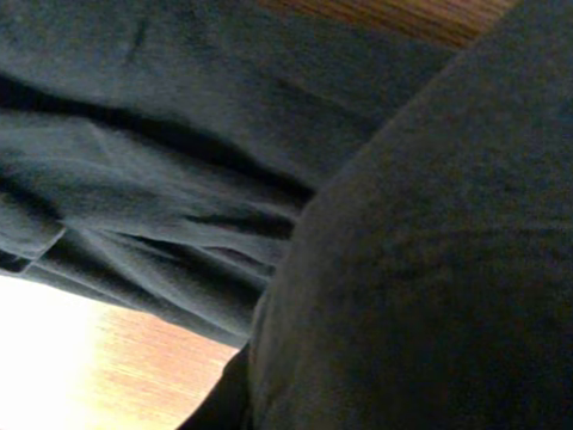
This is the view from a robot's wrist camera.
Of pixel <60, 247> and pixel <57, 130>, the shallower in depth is pixel <57, 130>.
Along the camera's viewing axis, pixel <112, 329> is 214 mm out.
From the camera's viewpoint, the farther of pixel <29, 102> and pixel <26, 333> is pixel <26, 333>.
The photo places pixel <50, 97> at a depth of 122 mm.
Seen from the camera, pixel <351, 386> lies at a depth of 56 mm.
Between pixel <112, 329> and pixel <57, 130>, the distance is 130 mm.
